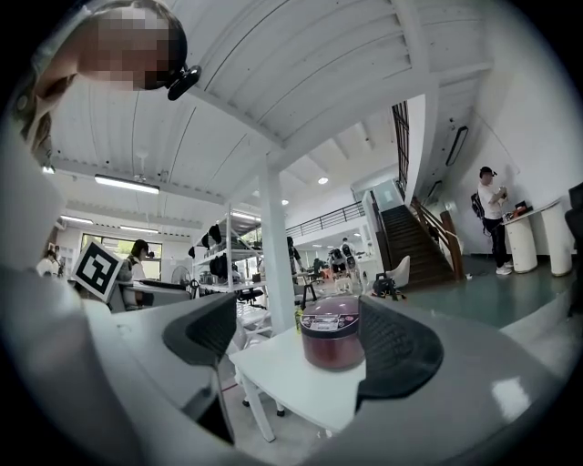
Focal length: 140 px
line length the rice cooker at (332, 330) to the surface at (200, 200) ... 3.1 m
